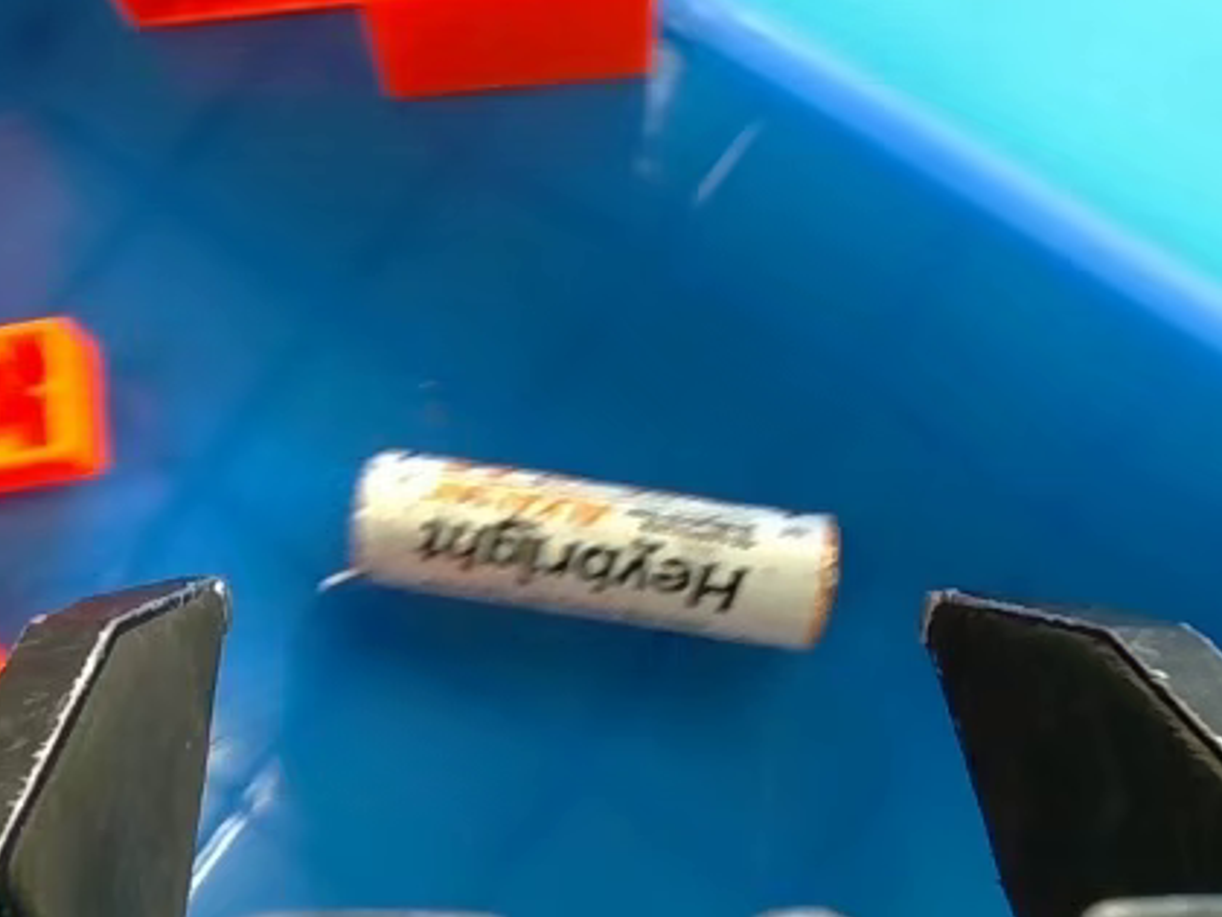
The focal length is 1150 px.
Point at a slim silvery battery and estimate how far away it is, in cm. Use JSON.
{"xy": [589, 548], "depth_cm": 11.4}
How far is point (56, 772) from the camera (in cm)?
6.7
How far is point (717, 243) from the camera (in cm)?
12.9
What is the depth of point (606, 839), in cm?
11.9
